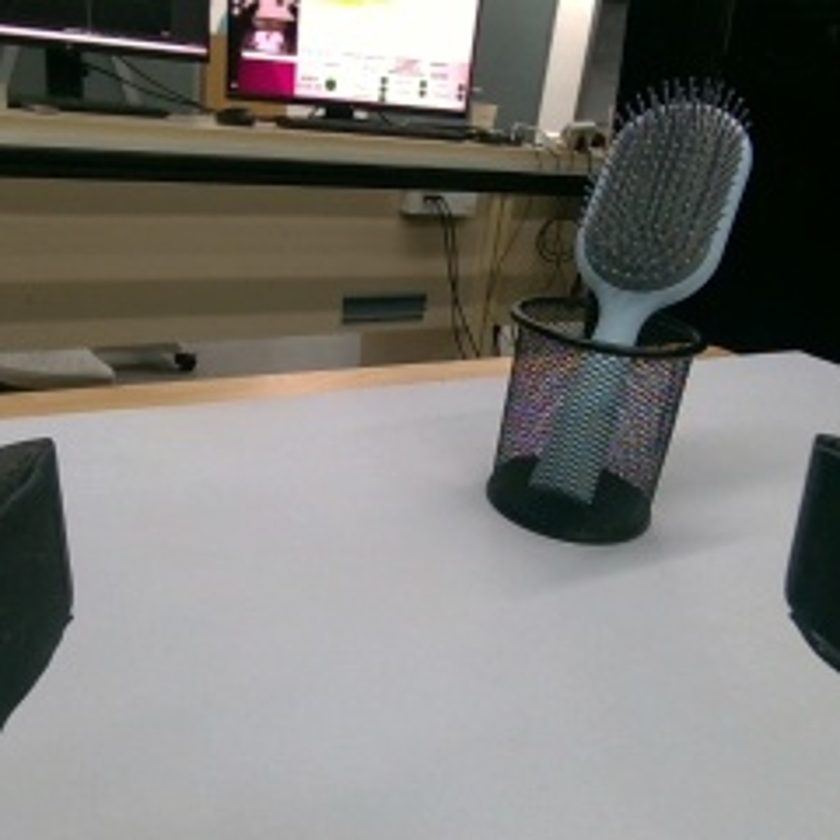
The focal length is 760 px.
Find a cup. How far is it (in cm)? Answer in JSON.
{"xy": [575, 463], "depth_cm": 34.2}
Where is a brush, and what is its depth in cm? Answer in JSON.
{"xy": [670, 183], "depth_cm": 36.3}
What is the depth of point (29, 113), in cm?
129.2
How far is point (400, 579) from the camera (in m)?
0.31
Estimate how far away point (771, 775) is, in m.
0.23
